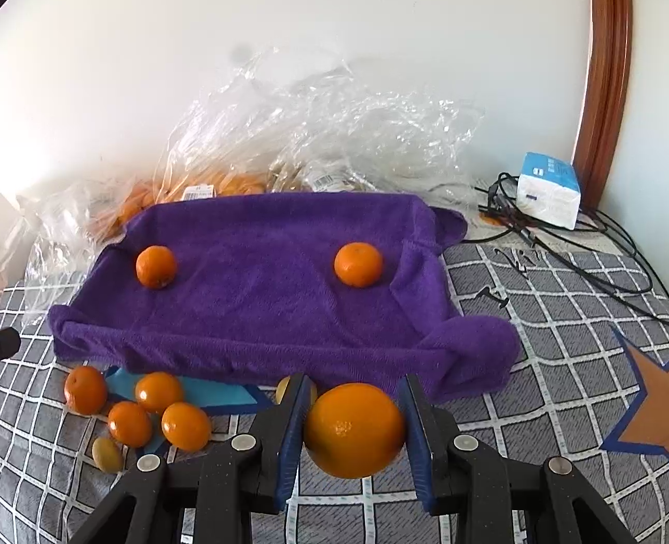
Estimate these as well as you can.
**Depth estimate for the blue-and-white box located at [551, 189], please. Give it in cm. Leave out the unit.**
32.9

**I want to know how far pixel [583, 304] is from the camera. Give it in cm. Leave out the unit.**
23.8

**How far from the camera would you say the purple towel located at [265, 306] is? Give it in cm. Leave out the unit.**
25.9

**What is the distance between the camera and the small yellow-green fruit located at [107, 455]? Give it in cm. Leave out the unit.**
14.6

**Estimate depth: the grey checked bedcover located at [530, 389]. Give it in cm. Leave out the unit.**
17.8

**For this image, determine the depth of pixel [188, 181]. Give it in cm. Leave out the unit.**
40.8

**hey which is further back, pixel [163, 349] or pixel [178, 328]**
pixel [178, 328]

